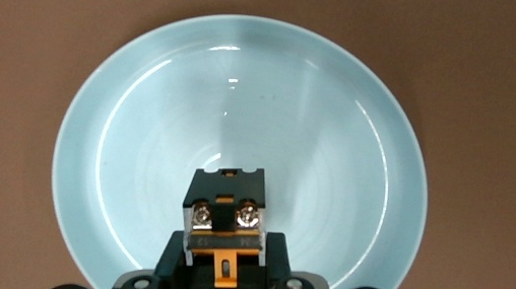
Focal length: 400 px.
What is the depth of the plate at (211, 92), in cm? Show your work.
Actual size ≈ 17.9 cm
Edges: (55, 152), (422, 158)
Size in pixels = √((422 - 55)² + (158 - 152)²) = 367 px
Distance = focal length × actual size / size in pixels = 400 × 17.9 / 367 = 19.5 cm
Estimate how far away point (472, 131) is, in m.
0.196
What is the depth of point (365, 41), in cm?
18.9
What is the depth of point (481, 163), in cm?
20.0
